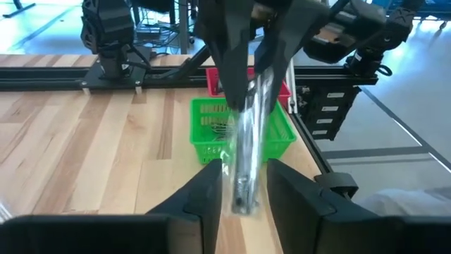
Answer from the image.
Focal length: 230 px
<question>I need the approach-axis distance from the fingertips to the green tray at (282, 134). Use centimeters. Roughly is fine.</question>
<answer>24</answer>
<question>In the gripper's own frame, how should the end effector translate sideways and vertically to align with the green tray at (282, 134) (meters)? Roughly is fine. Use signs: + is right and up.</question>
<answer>(0.08, -0.08)</answer>
